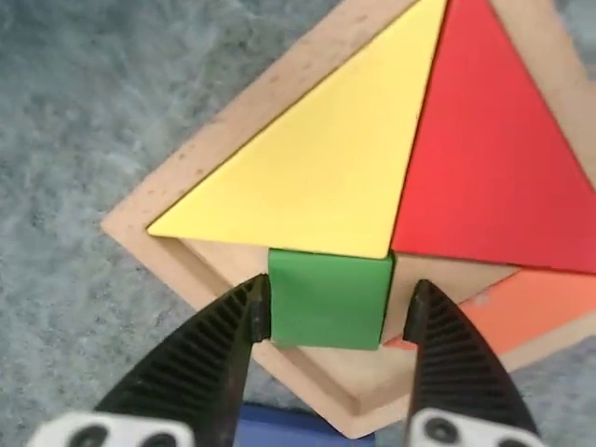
distance from camera to the red triangle at (484, 159) (cm)? A rough figure will do. Spell it out. eleven centimetres
How far away does the yellow triangle at (316, 177) sit from the point where this was shot (cm)? A rough figure will do. Spell it out. eleven centimetres
Estimate the real-world distance between the red triangle at (484, 159) and the green square at (328, 301). (Unit: cm) A rough figure will do. Spell it out. six centimetres
Report the depth difference of the green square at (328, 301) with respect to the surface at (188, 343). (Unit: cm) A rough figure will do. Spell it out. four centimetres
Estimate the distance from the camera to the surface at (188, 302). (Unit: cm) A rough figure will do. Spell it out. thirteen centimetres
